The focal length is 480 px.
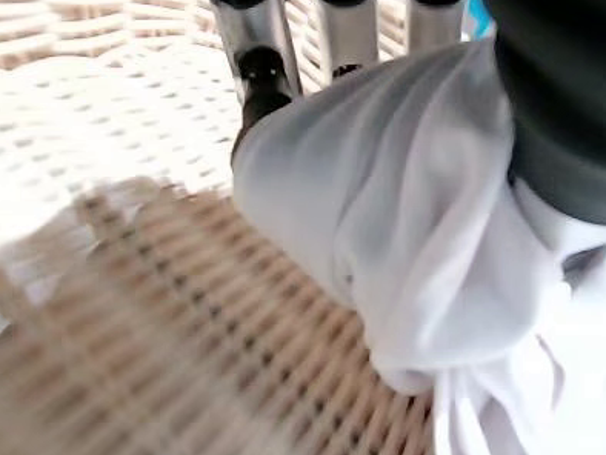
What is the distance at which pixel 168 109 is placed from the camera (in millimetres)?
224

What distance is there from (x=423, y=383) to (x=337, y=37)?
0.10 metres

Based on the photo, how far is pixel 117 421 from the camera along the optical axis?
13.8 centimetres

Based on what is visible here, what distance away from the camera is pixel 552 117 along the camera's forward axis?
0.06 metres

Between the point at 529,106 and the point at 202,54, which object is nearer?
the point at 529,106

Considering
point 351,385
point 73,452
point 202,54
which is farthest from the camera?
point 202,54

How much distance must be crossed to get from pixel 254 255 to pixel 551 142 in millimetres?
144

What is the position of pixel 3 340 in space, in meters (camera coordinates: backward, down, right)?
(-0.141, 0.030, -0.079)

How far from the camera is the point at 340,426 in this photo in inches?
6.28

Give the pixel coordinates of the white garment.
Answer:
(449, 248)

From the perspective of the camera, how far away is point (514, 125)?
0.07m

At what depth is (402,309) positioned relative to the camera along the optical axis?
3.38 inches

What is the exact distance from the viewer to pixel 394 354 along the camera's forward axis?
3.51 inches

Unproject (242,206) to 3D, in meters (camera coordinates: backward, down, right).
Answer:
(-0.123, -0.005, -0.015)

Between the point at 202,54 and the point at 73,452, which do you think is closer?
the point at 73,452

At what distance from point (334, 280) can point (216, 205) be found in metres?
0.11

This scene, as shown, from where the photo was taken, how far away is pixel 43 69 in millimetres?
210

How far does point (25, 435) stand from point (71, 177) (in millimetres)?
93
